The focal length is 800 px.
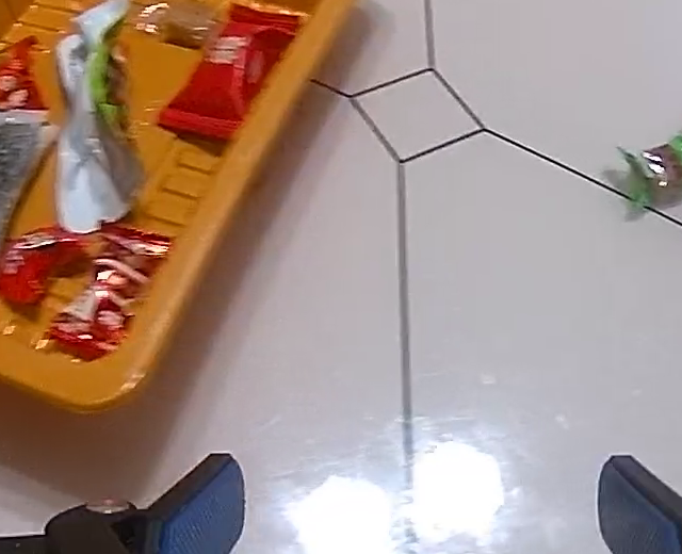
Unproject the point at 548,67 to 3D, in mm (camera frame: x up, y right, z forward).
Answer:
(105, 102, 378)

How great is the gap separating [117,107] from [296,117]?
8.1 cm

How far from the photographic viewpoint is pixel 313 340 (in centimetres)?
29.5

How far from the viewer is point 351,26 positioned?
38.9 centimetres

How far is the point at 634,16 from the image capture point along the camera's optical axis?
406mm

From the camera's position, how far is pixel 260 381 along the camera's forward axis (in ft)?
0.935

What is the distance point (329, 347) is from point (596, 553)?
4.78 inches

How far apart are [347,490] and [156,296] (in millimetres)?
95

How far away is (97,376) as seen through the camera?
0.684 ft

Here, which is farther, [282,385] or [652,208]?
[652,208]

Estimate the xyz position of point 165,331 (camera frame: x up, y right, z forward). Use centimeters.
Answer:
(-1.5, -4.9, 21.9)

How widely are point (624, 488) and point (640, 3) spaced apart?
36.9 centimetres

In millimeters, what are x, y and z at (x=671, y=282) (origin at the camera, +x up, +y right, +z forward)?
(-2, 137, 312)

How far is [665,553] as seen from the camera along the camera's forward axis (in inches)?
3.98

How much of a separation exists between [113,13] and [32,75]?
56mm

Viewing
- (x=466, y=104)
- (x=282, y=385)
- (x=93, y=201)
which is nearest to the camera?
(x=282, y=385)

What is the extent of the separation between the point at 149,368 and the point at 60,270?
108mm

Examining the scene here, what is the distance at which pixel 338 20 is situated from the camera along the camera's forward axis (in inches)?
11.51

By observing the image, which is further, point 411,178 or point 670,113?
point 670,113

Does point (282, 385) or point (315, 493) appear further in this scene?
point (282, 385)

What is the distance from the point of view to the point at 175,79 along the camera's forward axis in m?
0.360

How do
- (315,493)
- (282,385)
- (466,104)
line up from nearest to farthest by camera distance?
(315,493) < (282,385) < (466,104)

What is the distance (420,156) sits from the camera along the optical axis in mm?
344
